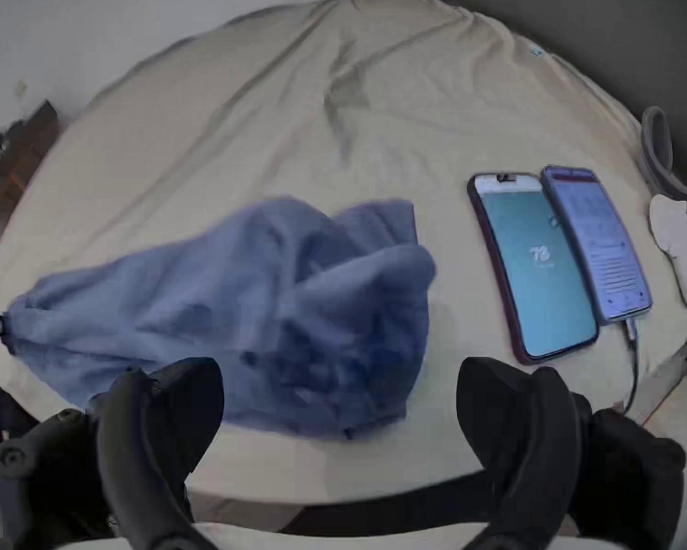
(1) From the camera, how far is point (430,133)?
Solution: approximately 9.5 inches
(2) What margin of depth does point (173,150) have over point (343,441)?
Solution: approximately 5.9 inches
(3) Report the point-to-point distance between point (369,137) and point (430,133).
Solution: approximately 2.6 inches
